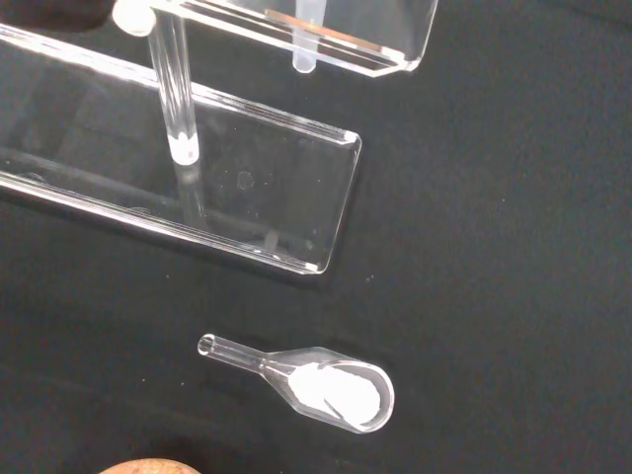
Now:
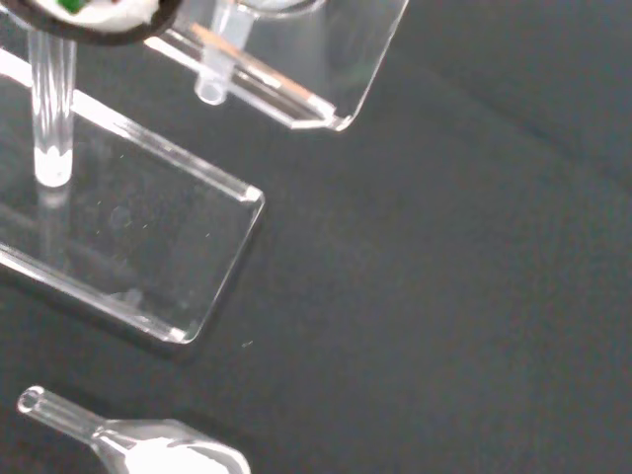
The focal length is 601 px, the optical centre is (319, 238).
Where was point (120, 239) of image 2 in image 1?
[249, 198]
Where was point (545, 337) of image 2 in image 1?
out of view
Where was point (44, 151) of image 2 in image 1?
[176, 137]
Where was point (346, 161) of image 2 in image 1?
[430, 87]
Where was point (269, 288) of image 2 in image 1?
[380, 217]
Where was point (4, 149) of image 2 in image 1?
[143, 143]
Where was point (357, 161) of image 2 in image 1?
[441, 84]
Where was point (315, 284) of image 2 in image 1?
[421, 206]
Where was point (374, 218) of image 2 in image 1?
[467, 135]
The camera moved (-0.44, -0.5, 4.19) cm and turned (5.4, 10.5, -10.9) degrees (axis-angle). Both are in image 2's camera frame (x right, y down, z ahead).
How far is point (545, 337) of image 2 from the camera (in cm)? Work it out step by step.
In image 1: out of view, so can't triangulate
Estimated depth: about 40.0 cm
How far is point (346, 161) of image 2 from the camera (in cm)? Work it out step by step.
In image 1: (430, 87)
Lens distortion: small
With the camera's turn undone = (430, 87) rotated by (-5.4, -10.5, 10.9) degrees = (338, 161)
Parallax in x = 338 - 346 = -8 px, too small to triangulate
Estimated depth: about 39.4 cm
